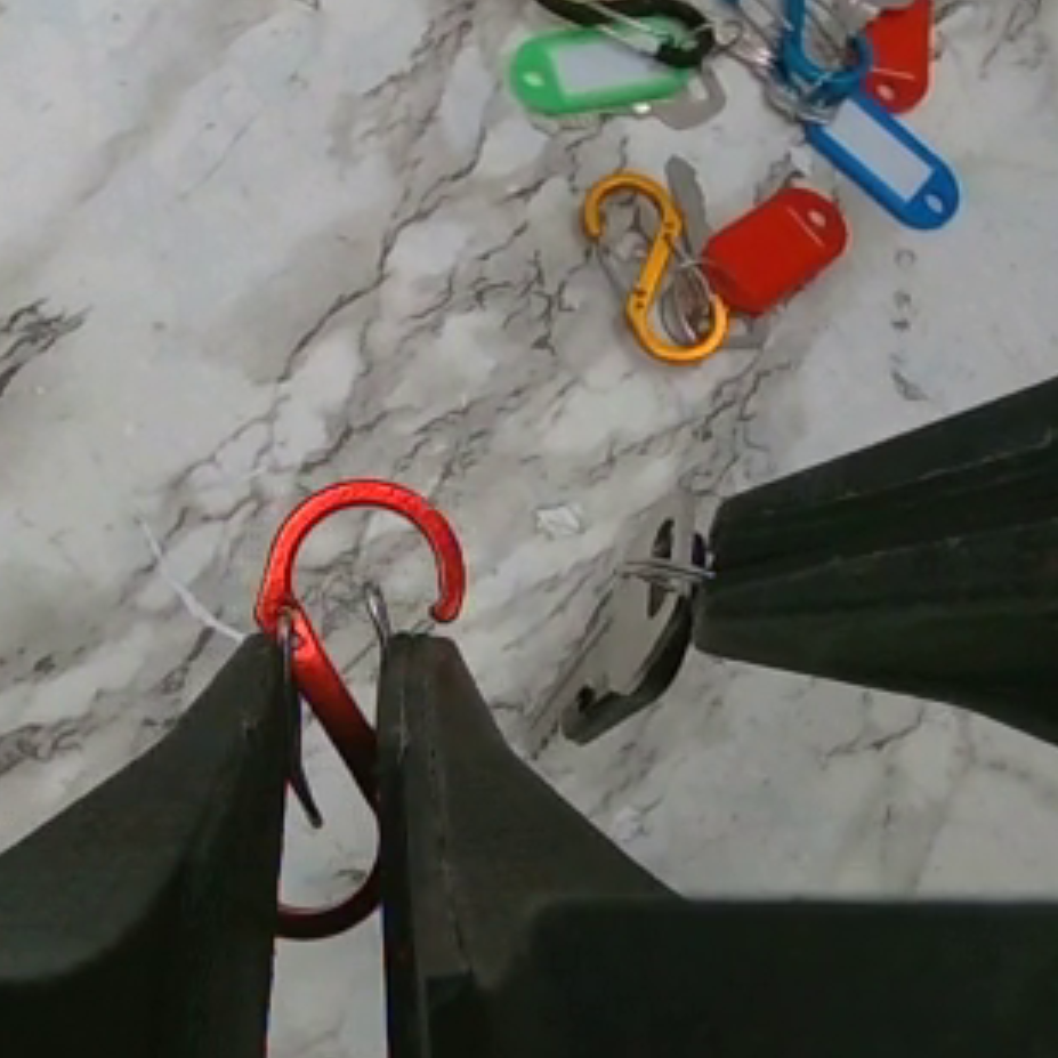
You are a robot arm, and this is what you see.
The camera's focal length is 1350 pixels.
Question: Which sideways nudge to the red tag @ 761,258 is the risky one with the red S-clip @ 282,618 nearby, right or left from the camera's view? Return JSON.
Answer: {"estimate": "left"}

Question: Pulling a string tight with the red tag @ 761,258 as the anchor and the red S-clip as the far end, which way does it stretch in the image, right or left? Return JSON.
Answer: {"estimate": "left"}

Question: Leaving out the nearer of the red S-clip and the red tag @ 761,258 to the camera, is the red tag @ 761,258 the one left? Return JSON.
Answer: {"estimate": "yes"}

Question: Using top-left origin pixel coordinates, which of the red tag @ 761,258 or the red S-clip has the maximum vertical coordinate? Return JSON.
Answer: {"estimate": "the red S-clip"}

